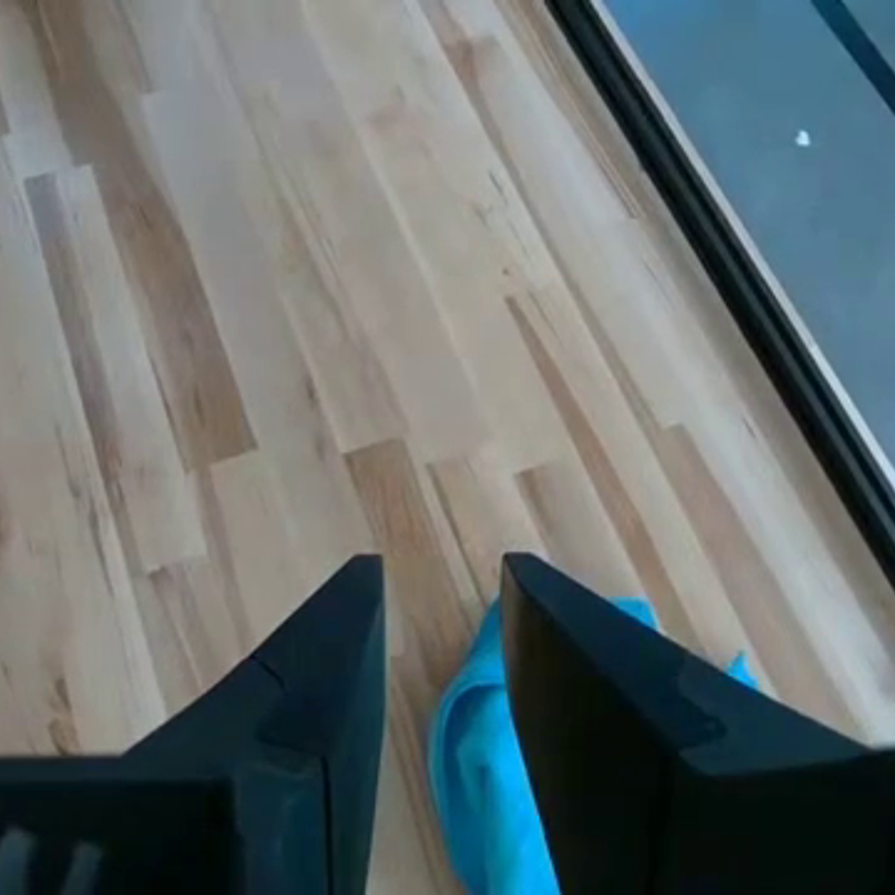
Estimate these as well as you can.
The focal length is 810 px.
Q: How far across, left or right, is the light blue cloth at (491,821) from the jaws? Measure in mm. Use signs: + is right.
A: 42
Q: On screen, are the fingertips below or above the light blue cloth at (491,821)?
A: above
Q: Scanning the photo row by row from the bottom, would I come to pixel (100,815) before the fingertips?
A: yes
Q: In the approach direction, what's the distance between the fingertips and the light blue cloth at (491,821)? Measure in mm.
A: 191
